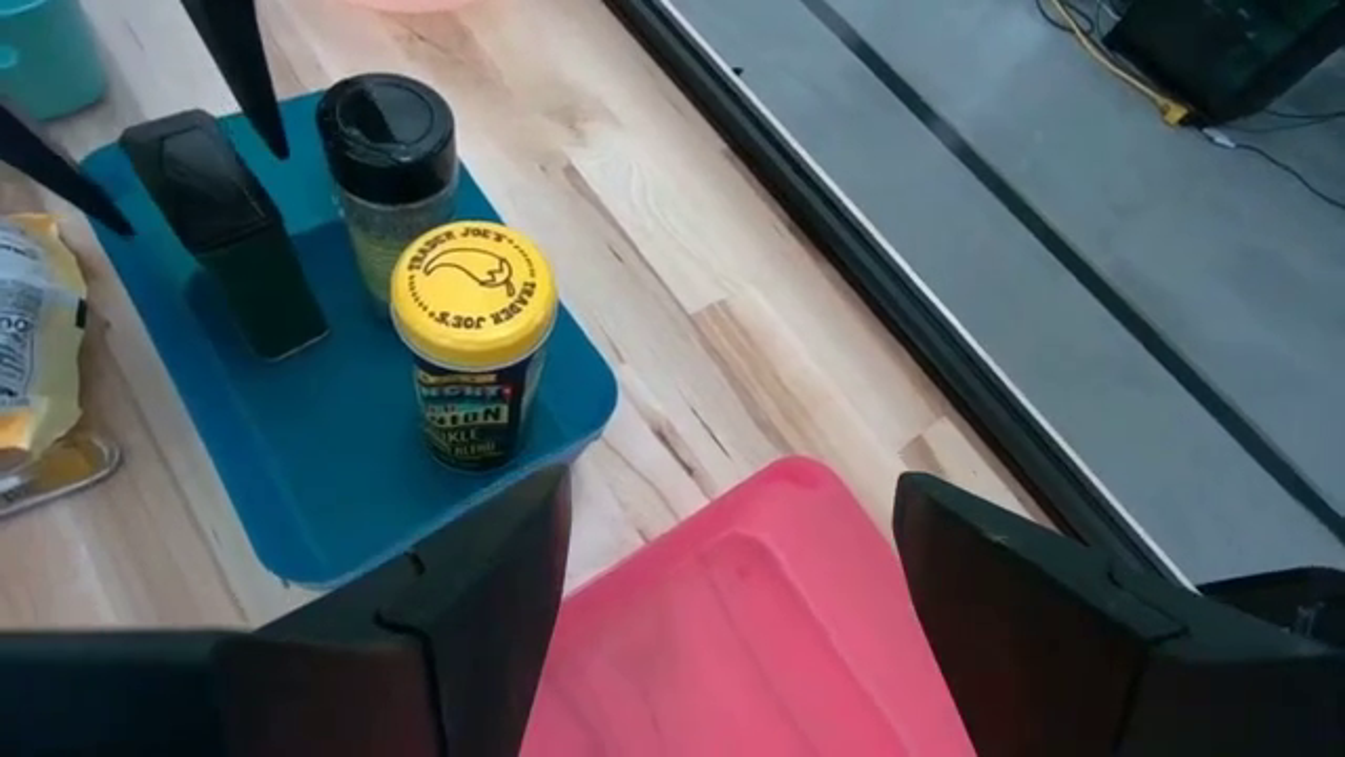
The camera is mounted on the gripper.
Query: Please give distance of the pink tray located at (740,648) from the yellow-lidded jar located at (473,284). (in cm)
Result: 18.4 cm
Query: Let's figure out how wide the yellow-lidded jar located at (473,284) is. (in cm)
Result: 3.9 cm
Query: Could you estimate how far the yellow-lidded jar located at (473,284) is from the camera, in cm?
Result: 20.7 cm
